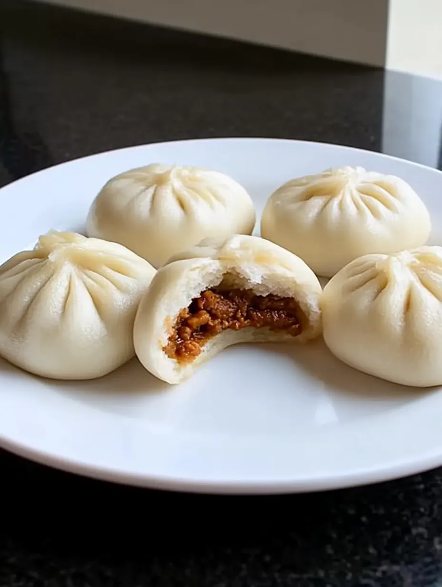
The overall length of the bun dough at (229, 273) works out to 8.0cm.
In this image, the depth of the bun dough at (229, 273) is roughly 52.5cm.
